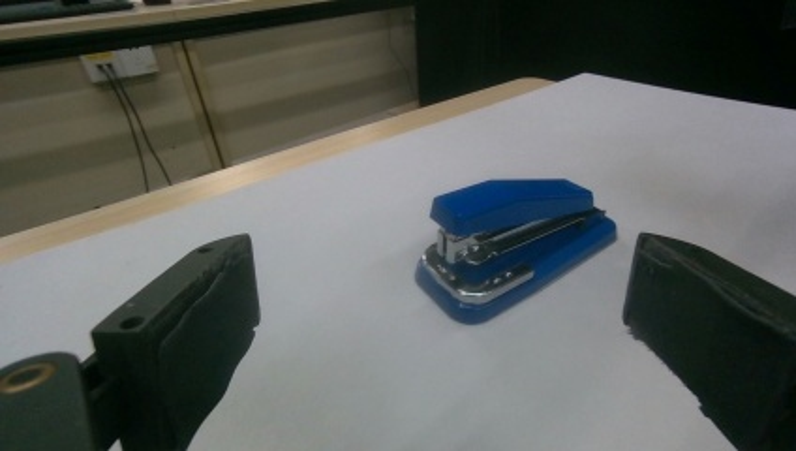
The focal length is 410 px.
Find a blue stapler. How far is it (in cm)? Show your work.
Position in the image: (522, 228)
Endpoints: (421, 287), (575, 186)
Size in pixels = √((575 − 421)² + (287 − 186)²) = 184 px
Physical size ≈ 11.5 cm
Depth = focal length × physical size / size in pixels = 410 × 11.5 / 184 = 25.6 cm
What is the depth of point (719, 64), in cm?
74.6
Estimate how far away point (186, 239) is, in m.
0.299
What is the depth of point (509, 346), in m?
0.205
